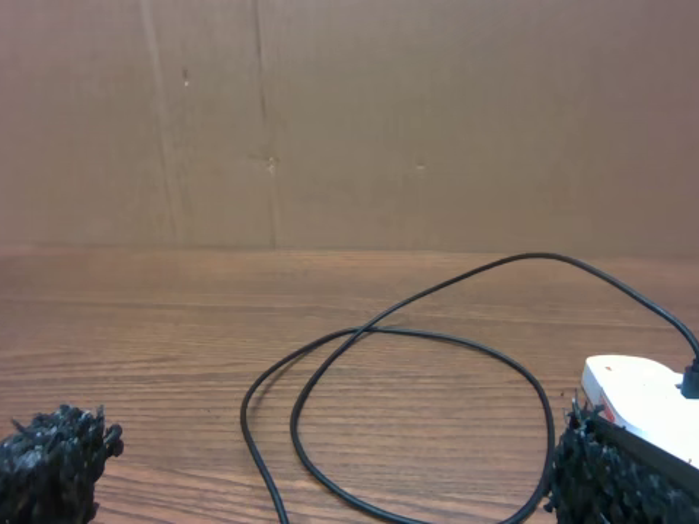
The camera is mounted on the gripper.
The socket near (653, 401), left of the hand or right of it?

Right

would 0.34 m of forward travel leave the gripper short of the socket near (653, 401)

No

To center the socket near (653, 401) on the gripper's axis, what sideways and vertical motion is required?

Right 0.194 m / down 0.127 m

